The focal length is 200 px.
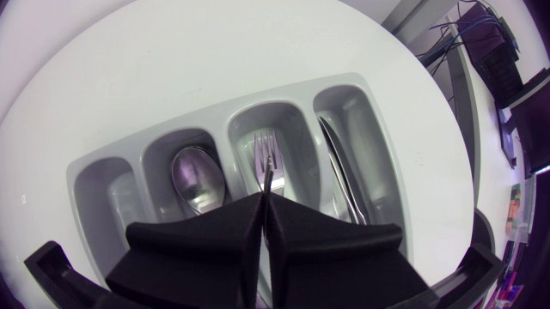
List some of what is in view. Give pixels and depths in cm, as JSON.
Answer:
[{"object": "fork", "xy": [267, 154], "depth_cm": 17.3}, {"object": "spoon", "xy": [197, 178], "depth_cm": 14.7}]

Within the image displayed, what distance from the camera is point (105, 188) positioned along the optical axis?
0.144 metres

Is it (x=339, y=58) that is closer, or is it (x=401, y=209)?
(x=401, y=209)

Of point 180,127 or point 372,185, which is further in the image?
point 372,185

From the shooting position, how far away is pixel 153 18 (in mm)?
208

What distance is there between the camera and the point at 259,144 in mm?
174

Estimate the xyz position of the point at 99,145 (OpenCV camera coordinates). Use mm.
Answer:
(-195, 1, 165)

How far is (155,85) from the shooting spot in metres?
0.188

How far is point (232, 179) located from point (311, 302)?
0.101 meters

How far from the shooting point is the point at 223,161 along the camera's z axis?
4.94 inches

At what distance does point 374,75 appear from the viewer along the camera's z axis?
23.0 centimetres

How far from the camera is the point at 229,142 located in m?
0.128

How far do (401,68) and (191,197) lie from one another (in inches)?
13.47

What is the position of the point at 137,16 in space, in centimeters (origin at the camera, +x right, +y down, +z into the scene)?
(-20.5, -20.2, 20.6)

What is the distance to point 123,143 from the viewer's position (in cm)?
11.6

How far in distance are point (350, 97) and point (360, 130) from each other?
33 millimetres

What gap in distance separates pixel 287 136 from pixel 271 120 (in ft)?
0.072

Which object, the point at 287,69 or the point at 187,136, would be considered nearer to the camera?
the point at 187,136
